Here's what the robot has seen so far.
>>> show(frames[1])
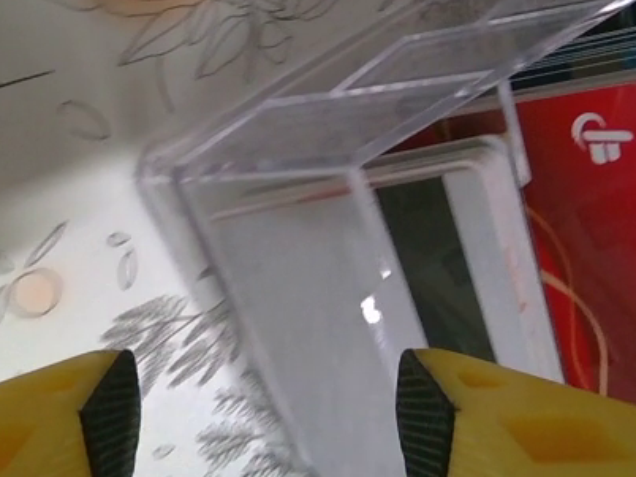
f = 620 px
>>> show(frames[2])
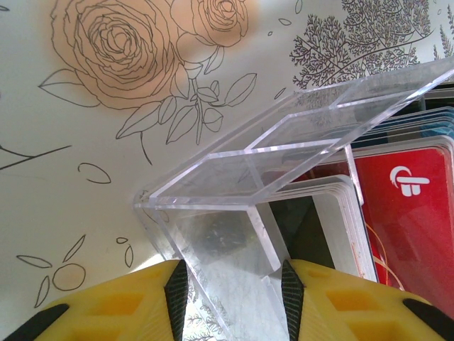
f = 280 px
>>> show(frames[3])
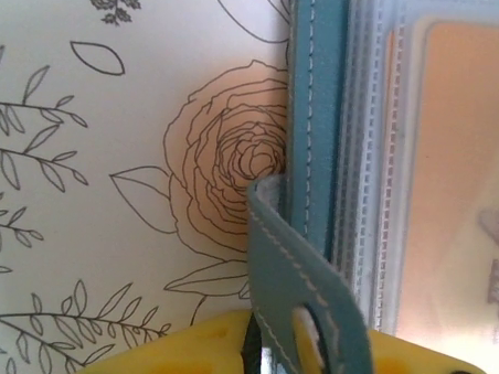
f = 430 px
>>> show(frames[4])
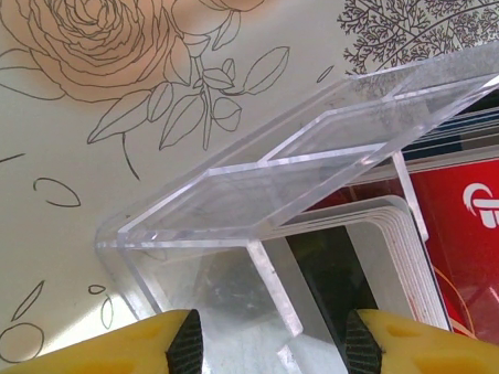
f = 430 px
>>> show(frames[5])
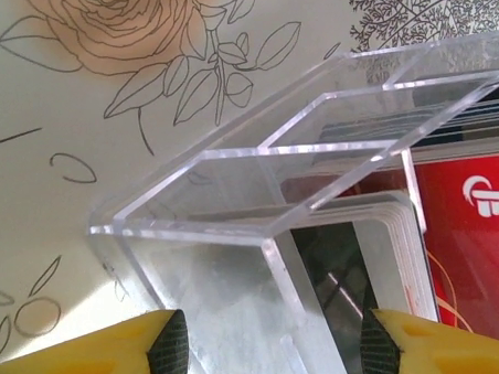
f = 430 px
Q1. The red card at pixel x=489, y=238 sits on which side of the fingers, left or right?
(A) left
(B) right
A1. (B) right

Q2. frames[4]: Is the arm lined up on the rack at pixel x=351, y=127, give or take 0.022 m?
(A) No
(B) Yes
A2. (A) No

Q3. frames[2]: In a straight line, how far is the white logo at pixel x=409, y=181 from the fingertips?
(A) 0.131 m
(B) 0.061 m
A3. (B) 0.061 m

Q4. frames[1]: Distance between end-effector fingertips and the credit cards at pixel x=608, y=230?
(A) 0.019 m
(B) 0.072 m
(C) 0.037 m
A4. (B) 0.072 m

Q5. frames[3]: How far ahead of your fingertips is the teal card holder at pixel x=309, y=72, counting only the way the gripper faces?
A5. 0.011 m

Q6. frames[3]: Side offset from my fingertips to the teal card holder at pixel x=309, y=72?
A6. Right 0.006 m

